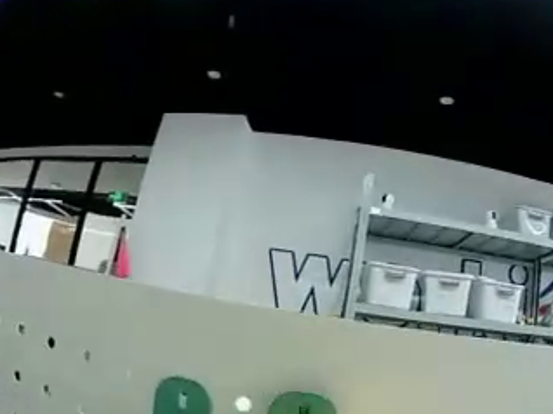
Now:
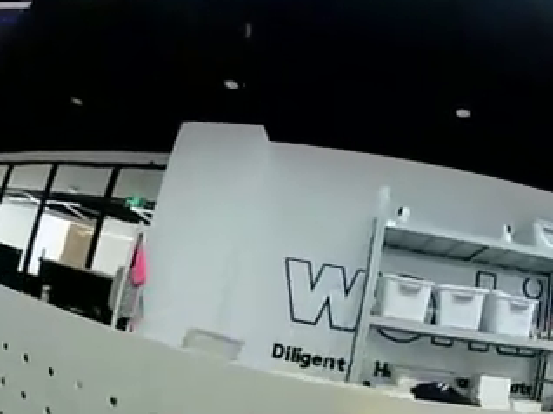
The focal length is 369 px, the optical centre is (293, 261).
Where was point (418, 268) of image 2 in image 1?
[403, 256]
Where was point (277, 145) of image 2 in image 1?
[260, 135]
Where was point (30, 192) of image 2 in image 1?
[12, 189]
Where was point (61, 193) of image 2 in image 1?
[43, 190]
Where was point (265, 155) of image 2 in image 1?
[248, 145]
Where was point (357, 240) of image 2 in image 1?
[341, 229]
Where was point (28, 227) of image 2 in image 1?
[11, 224]
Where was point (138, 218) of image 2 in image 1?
[120, 212]
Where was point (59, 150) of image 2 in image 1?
[42, 145]
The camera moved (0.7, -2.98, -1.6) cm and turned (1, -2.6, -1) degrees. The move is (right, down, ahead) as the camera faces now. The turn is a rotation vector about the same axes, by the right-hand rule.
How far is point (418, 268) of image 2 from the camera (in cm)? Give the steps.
In image 1: (403, 256)
Lens distortion: small
Without the rotation = (403, 256) rotated by (-1, 2.6, 1) degrees = (422, 265)
Parallax in x = 422 - 418 = 4 px, too small to triangulate
Depth by eye ≈ 251.6 cm
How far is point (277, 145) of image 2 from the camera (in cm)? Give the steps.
In image 1: (260, 135)
Lens distortion: too large to triangulate
Depth by eye ≈ 294.0 cm
